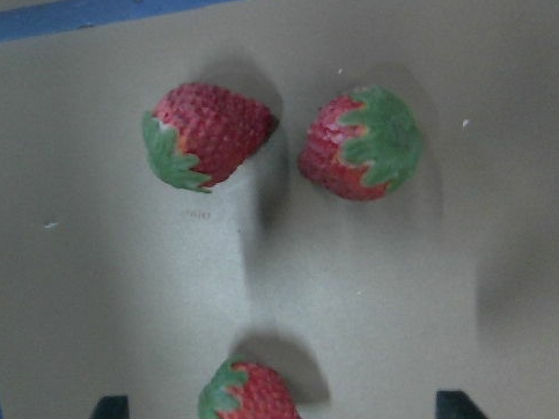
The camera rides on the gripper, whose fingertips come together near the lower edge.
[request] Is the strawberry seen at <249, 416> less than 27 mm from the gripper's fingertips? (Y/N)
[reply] Y
